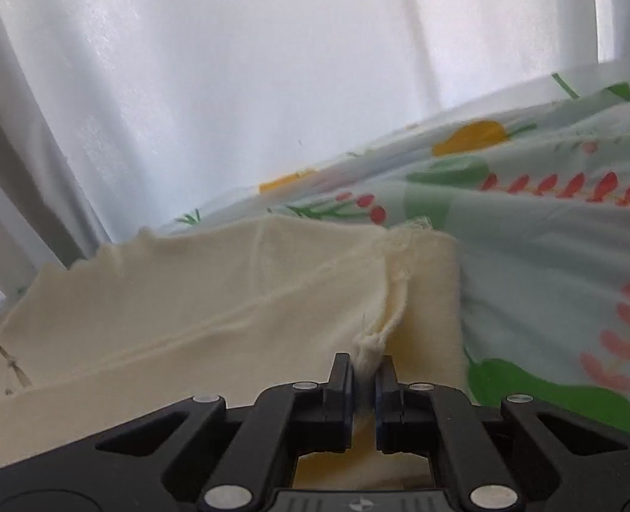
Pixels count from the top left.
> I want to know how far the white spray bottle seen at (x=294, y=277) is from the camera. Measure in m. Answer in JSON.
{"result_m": null}
> I'm wondering how far pixel (x=227, y=163) is from pixel (x=488, y=202). Measure in m. Answer in JSON.
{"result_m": 0.255}
> Where in the image can you see the bedsheet? Answer in JSON.
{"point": [628, 274]}
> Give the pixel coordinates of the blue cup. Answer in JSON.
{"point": null}
